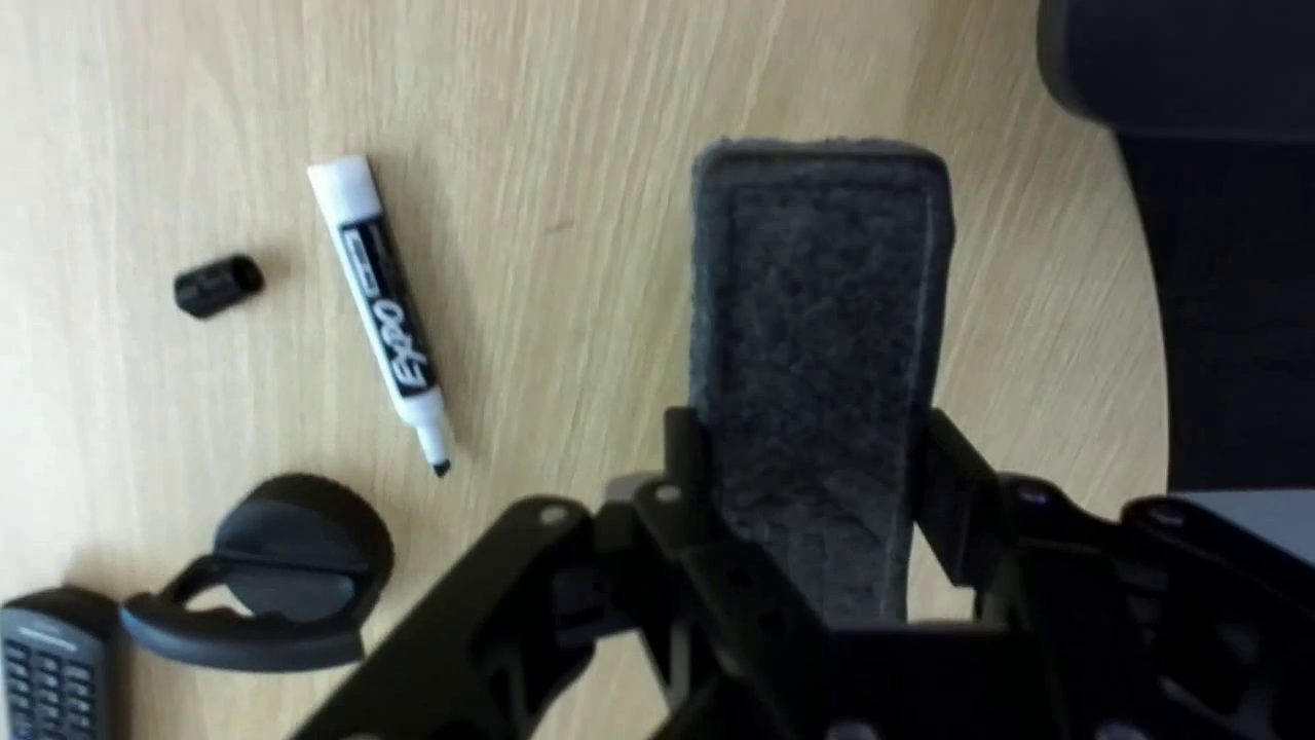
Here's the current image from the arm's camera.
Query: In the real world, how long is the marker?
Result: 11.6 centimeters
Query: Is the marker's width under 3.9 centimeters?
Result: yes
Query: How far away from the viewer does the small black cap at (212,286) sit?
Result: 26.2 centimeters
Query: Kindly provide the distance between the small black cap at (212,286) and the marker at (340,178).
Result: 6.7 centimeters
